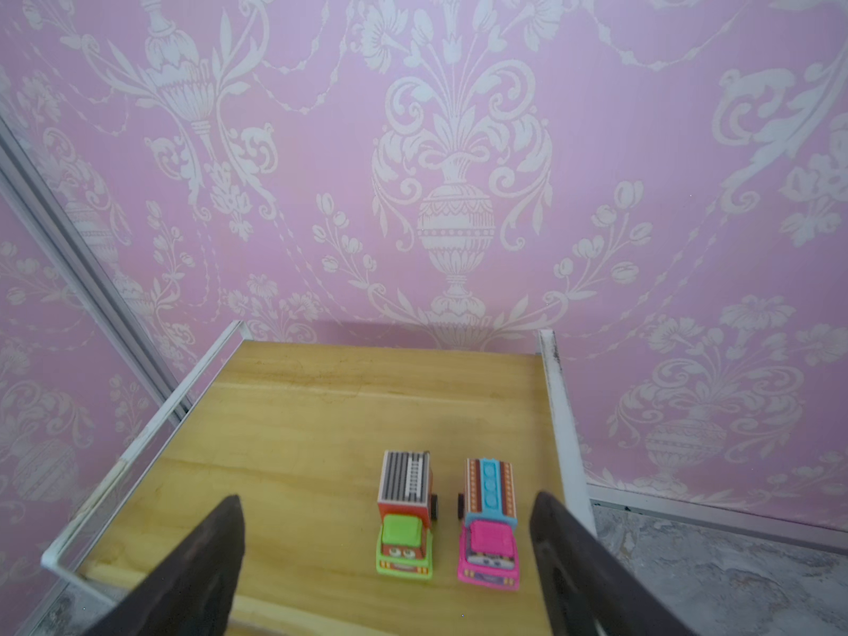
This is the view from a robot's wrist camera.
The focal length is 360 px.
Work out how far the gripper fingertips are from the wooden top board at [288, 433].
19.3 centimeters
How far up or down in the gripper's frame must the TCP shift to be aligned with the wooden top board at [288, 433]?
down by 11.0 centimeters
